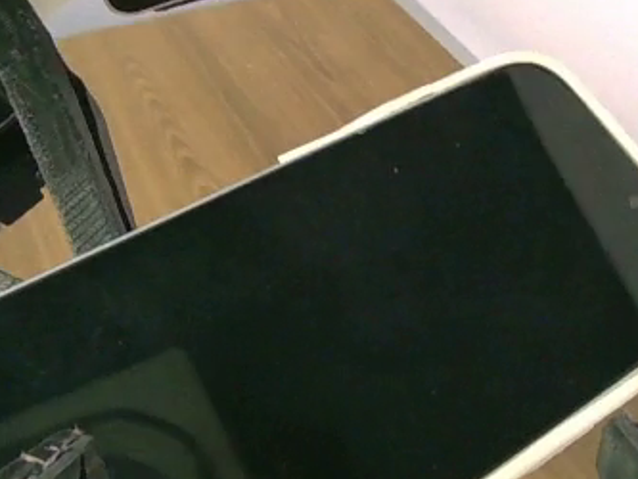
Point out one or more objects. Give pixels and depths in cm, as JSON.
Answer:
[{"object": "black screen", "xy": [311, 343], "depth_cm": 13.4}]

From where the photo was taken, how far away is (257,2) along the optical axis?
0.764 meters

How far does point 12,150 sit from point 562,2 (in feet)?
1.813

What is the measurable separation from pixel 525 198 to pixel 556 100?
0.027 m

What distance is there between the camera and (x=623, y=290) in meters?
0.143

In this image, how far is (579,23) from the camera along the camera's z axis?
60.8cm

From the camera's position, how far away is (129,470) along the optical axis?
0.123m

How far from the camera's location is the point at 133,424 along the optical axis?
12.6 centimetres

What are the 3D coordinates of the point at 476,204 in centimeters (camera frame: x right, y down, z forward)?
(3.2, -0.7, 14.9)

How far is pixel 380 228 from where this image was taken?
145 millimetres

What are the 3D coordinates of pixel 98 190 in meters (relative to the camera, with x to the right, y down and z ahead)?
(-0.043, -0.010, 0.150)

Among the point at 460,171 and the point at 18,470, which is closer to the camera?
the point at 18,470

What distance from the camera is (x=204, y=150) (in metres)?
0.614

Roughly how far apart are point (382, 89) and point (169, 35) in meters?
0.210

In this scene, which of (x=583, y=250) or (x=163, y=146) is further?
(x=163, y=146)

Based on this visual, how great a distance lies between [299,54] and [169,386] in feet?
2.017

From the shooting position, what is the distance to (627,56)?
0.573 m

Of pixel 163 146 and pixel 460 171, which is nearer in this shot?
pixel 460 171
